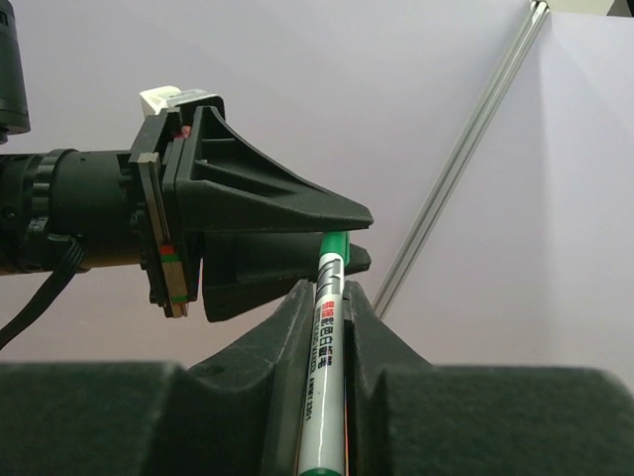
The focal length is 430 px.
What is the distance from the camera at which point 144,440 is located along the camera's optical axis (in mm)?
33

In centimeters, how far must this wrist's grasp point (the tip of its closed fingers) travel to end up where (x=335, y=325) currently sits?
2.9

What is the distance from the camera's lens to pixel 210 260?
20.3 cm

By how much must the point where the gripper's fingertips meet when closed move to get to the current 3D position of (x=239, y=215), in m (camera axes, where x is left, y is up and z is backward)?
(0.035, 0.027, -0.024)

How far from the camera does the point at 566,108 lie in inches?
29.77

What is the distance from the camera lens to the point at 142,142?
0.627 feet

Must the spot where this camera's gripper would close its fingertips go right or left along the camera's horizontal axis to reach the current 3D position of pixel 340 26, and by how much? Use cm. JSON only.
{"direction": "right", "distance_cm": 3.1}

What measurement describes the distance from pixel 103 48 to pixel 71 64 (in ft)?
0.13

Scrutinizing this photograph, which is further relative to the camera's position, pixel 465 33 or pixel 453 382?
pixel 465 33

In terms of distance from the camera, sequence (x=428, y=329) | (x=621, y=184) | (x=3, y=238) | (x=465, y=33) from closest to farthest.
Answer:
(x=3, y=238)
(x=621, y=184)
(x=465, y=33)
(x=428, y=329)

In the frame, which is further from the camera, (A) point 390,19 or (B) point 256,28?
(A) point 390,19

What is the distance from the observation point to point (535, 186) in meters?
0.77

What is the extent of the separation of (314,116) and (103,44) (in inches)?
11.78

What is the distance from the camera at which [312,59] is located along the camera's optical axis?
634 mm

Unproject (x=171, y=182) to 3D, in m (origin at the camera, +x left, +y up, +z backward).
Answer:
(0.055, 0.021, -0.165)

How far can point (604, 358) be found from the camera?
2.064ft

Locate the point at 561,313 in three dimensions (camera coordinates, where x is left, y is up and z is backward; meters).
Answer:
(-0.412, -0.128, -0.689)

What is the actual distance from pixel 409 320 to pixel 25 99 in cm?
81.3

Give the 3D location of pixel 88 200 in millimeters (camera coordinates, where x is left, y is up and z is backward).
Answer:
(98, 16, -190)

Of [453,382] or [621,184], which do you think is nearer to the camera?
[453,382]

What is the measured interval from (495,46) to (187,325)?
793 millimetres

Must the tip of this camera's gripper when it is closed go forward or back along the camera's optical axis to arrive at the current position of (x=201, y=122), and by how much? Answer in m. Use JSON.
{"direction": "forward", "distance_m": 0.067}

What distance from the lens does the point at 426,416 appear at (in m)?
0.03

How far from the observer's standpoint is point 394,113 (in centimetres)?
76.0

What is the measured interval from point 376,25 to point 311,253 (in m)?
0.59

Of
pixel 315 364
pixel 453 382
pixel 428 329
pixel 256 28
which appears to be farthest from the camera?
pixel 428 329

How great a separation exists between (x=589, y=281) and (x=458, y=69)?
17.93 inches
